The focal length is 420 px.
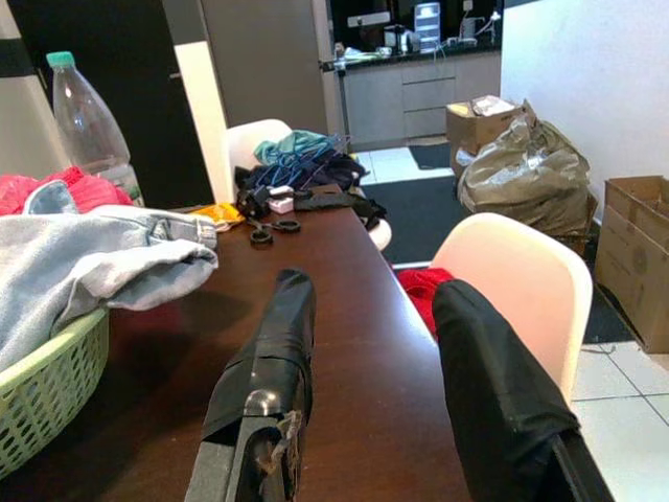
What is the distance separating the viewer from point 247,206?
26.86 inches

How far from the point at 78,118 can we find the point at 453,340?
25.22 inches

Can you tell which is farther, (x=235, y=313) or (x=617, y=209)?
(x=617, y=209)

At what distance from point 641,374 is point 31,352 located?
1.276 meters

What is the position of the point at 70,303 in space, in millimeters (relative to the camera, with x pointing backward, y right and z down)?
(-267, -169, 37)

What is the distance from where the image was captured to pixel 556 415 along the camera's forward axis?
0.063 metres

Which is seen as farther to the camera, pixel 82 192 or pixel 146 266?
pixel 82 192

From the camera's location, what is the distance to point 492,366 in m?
0.071

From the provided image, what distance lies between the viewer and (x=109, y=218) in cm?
35.2

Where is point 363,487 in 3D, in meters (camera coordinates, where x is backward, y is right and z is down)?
(-0.243, 0.016, 0.140)

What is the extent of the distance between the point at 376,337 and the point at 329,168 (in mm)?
862

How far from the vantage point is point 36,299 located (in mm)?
305

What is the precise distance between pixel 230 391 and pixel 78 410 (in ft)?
1.034

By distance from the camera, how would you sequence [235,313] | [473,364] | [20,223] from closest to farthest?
[473,364], [20,223], [235,313]

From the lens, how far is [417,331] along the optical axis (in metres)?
0.369

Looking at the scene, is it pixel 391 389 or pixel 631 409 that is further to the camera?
pixel 631 409

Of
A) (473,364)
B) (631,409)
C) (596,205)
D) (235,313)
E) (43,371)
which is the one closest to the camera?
(473,364)

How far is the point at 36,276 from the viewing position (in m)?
0.313

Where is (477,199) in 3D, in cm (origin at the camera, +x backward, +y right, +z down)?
(-144.8, 48.9, -16.1)

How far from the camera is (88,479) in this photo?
0.882 ft

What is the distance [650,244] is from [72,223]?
1.246m

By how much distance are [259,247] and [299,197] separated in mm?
154

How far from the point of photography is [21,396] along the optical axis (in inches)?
9.73
